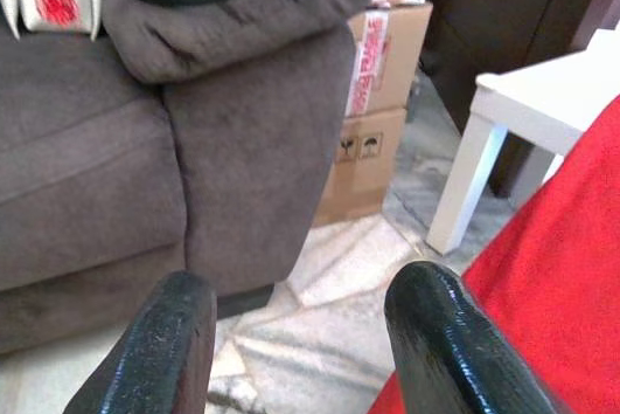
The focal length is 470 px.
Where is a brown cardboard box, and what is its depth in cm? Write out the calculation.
Location: (362, 171)
Endpoints: (346, 219), (379, 112)
Size in pixels = sqrt((379 - 346)^2 + (219 - 112)^2) = 112 px
Actual size: about 23.3 cm
Distance = focal length * actual size / size in pixels = 470 * 23.3 / 112 = 97.8 cm
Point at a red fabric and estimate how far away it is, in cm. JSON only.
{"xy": [554, 280], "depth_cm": 34.9}
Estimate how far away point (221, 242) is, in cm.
66.4
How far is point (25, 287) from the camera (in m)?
0.584
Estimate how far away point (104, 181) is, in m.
0.505
